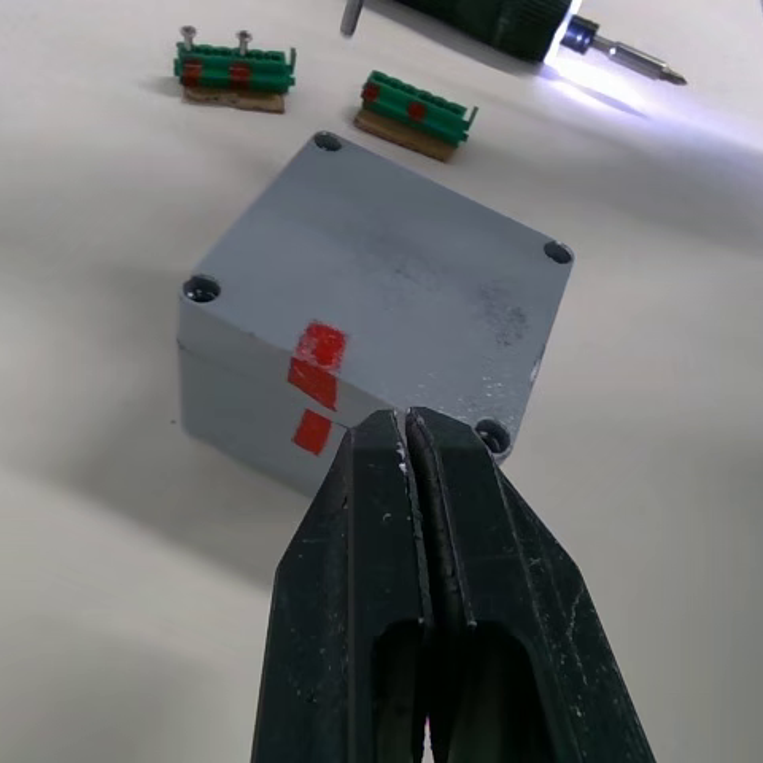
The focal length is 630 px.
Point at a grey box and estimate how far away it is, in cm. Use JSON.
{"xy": [439, 290], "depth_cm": 15.4}
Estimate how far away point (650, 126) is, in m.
0.331
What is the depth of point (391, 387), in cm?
13.3
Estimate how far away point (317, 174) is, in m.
0.169
